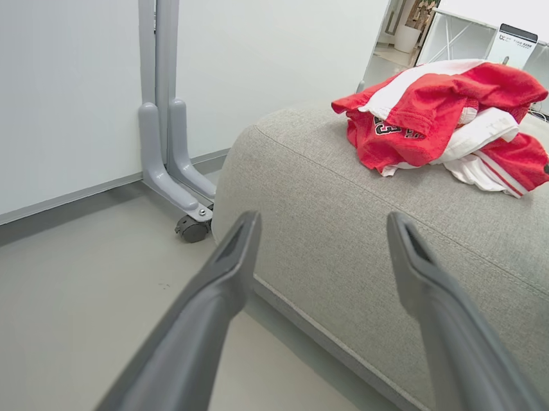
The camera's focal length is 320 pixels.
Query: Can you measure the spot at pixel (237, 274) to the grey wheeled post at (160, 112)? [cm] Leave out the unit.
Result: 69
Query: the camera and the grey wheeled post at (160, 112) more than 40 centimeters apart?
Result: Yes
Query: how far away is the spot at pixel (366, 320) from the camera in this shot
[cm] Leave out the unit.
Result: 37
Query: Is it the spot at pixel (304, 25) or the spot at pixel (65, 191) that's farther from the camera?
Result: spot at pixel (304, 25)
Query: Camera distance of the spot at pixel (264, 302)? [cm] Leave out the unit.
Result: 60
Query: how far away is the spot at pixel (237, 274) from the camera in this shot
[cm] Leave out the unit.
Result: 8
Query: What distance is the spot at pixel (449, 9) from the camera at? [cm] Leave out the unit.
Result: 280
